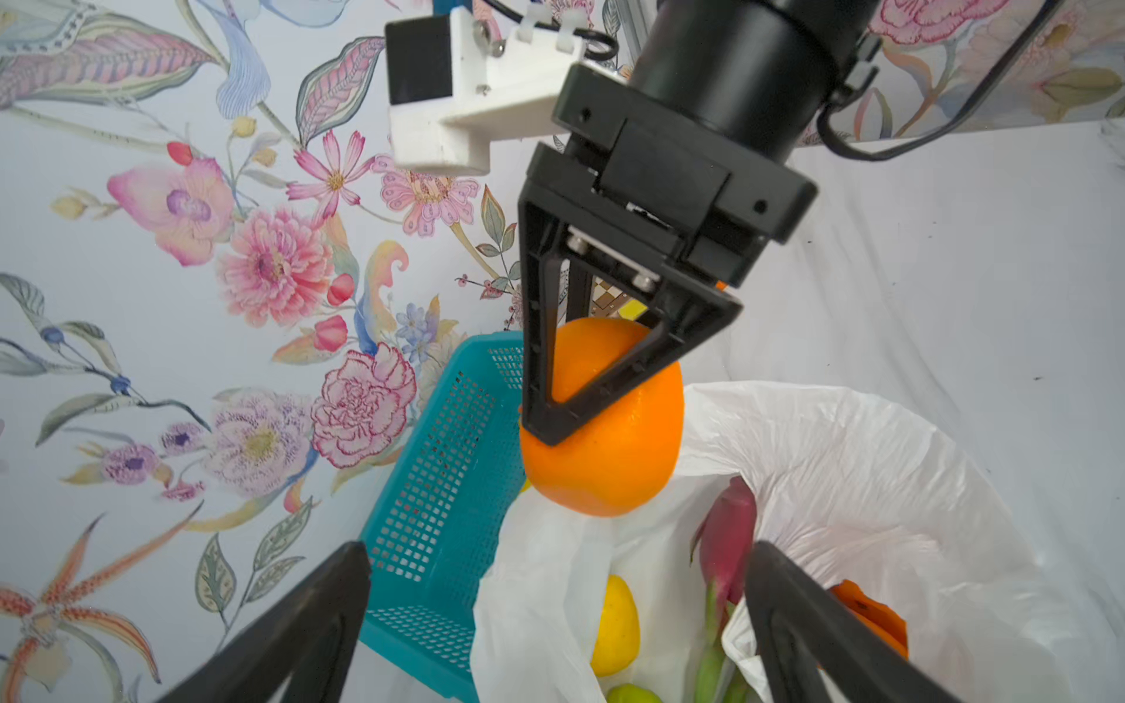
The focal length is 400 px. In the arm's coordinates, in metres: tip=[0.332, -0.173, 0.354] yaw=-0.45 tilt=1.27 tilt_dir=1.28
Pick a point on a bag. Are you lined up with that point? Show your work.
Bag: pixel (880, 508)
Where the gripper would land if lowered vertically: (757, 688)
Offset right in the picture ≈ 0.115 m
Offset up in the picture ≈ 0.071 m
Picture right, in the arm's axes = (cos(yaw), sin(yaw)) = (cos(-0.45), sin(-0.45)) = (0.900, -0.435)
Picture up, in the arm's axes = (-sin(yaw), cos(yaw)) = (0.435, 0.900)
Move = offset right × picture right + offset up × picture up = 0.115 × (0.900, -0.435) + 0.071 × (0.435, 0.900) = (0.134, 0.014) m
Goal = tip + move = (0.332, -0.173) + (0.134, 0.014) = (0.466, -0.159) m
Distance to move = √(0.134² + 0.014²) = 0.135 m
Lined up (within 0.02 m)? 0.135 ≥ 0.02, so no
